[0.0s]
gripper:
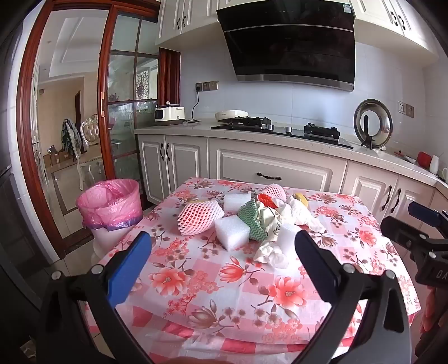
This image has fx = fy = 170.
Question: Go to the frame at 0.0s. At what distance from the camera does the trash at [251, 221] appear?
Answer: 395 millimeters.

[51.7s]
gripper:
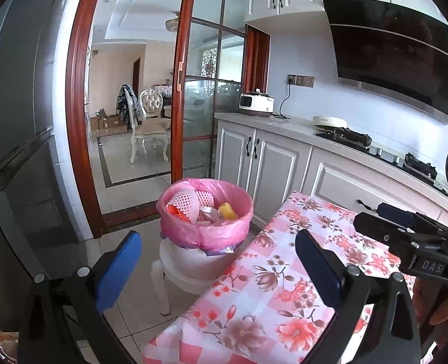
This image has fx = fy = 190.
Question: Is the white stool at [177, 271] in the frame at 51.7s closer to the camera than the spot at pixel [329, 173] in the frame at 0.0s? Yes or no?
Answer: Yes.

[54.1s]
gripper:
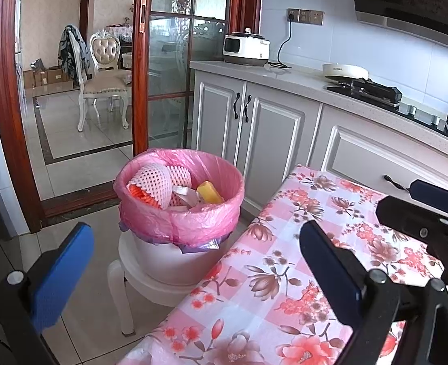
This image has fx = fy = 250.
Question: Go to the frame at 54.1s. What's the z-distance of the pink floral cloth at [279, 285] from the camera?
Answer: 362 millimeters.

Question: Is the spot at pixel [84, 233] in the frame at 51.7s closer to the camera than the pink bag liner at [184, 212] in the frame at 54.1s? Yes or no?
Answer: No.

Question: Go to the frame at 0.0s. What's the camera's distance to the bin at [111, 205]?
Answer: 403 millimeters.

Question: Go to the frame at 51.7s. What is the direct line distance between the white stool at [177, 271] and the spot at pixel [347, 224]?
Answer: 567 millimeters.

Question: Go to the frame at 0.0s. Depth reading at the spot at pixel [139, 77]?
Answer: 1289 millimeters.

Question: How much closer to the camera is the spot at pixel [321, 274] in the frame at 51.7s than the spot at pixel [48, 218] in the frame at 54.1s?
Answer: 1085 millimeters.

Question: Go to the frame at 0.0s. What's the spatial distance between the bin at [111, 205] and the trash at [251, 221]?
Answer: 378 millimeters.

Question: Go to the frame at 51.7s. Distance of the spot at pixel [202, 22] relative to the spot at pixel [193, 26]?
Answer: 85 millimeters.

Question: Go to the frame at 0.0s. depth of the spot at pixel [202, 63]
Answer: 1362 millimeters.

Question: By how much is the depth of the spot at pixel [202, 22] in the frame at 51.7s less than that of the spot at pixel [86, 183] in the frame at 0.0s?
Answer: 1155 millimeters.

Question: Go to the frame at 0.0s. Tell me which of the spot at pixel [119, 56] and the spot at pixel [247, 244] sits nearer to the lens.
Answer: The spot at pixel [247, 244].

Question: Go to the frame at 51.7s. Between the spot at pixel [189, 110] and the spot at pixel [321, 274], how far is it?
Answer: 1446 millimeters.

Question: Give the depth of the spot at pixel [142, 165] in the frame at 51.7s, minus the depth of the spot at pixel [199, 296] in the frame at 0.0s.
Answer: 2073 millimeters.

